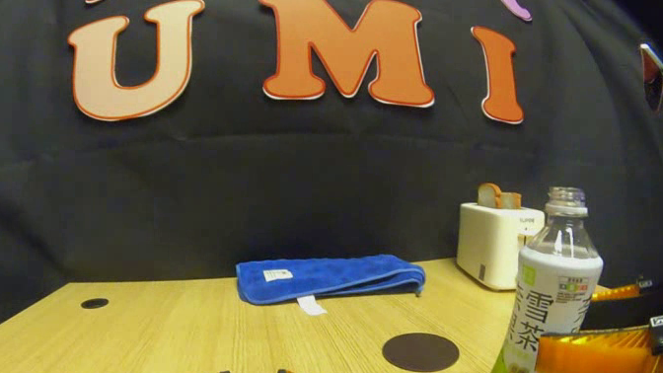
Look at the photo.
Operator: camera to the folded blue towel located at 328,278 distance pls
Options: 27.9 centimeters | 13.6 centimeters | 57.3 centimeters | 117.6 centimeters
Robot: 57.3 centimeters
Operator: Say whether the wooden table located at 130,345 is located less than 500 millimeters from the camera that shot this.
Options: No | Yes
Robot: Yes
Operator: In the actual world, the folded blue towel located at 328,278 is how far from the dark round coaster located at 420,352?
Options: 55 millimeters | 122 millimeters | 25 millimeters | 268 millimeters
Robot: 268 millimeters
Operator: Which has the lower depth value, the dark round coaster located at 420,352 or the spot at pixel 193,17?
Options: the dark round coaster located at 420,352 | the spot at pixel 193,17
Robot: the dark round coaster located at 420,352
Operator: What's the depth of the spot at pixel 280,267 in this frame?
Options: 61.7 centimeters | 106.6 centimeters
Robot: 61.7 centimeters
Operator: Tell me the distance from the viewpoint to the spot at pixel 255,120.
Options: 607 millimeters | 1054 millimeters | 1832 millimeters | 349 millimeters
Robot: 607 millimeters
